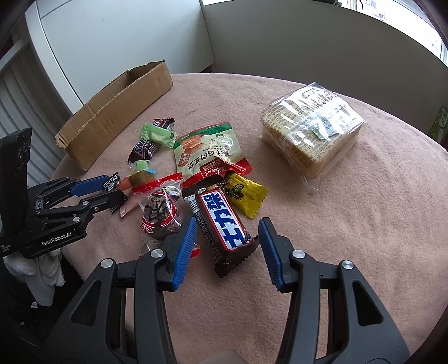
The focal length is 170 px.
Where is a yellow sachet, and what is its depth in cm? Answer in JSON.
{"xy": [248, 195], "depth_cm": 14.2}
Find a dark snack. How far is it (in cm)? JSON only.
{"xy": [231, 243], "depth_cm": 10.1}
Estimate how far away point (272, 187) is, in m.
0.153
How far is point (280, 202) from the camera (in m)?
0.143
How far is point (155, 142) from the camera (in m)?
0.204
